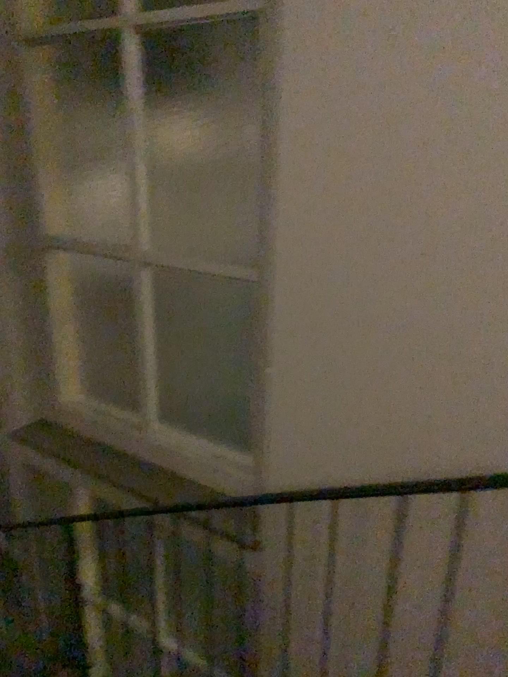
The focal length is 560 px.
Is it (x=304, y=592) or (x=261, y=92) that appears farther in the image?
(x=304, y=592)

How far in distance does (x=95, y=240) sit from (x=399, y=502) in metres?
1.71

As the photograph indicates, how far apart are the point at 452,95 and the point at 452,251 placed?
1.22ft

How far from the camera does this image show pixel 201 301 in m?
2.28

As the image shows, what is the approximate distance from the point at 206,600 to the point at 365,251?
6.27ft

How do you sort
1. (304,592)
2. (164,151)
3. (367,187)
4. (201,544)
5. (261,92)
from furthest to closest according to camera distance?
(201,544) > (164,151) > (304,592) > (261,92) > (367,187)

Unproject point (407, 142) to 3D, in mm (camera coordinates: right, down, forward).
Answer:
(391, -476, 1427)

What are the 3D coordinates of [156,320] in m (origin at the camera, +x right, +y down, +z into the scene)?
(-0.42, -0.05, 2.44)

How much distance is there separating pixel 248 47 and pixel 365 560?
1.74 metres

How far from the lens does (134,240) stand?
7.86 ft

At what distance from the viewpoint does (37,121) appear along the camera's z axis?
258 cm

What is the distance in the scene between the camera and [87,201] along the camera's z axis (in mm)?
2635

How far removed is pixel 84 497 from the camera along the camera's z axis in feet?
9.38

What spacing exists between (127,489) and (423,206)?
1855 mm

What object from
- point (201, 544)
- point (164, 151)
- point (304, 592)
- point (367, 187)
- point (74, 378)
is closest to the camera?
point (367, 187)

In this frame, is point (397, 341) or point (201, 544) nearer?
point (397, 341)

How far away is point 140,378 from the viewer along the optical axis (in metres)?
2.58

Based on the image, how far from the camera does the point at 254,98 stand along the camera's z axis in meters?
1.90

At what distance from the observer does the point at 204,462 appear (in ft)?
8.18

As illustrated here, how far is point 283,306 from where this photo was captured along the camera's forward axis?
1.77m

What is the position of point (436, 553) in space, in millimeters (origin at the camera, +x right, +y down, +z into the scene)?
(550, 664, 1690)

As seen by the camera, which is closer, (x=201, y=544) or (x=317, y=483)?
(x=317, y=483)

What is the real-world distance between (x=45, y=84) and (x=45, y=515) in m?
2.27
